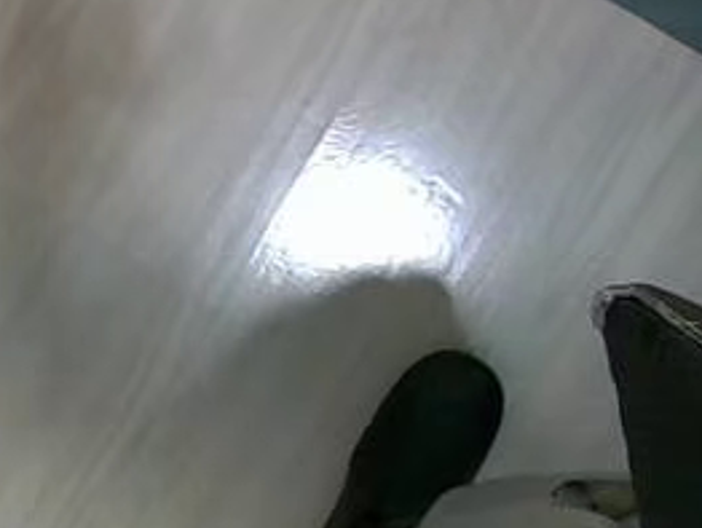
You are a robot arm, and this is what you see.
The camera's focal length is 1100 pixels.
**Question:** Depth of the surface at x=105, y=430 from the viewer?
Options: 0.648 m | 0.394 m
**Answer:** 0.648 m

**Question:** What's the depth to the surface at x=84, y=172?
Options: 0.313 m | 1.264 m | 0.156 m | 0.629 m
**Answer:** 0.629 m

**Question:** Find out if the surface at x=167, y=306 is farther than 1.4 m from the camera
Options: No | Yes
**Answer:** No

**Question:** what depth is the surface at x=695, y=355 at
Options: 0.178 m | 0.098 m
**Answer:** 0.098 m

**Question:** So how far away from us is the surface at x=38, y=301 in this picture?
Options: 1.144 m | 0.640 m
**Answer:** 0.640 m

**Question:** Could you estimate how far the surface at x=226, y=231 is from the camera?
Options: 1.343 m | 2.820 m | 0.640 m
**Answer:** 0.640 m

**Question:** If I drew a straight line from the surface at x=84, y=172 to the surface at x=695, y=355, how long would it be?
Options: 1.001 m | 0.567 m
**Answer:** 0.567 m

